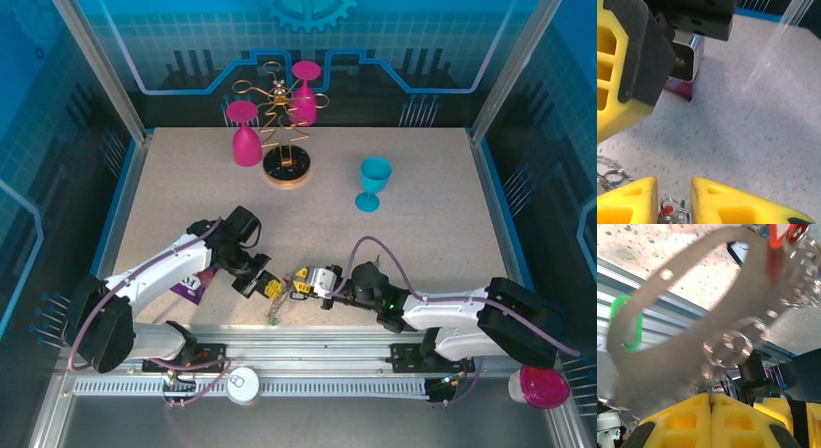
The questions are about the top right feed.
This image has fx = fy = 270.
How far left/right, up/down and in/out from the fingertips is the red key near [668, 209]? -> left 0.1 inches, down 4.7 inches, forward 3.6 inches
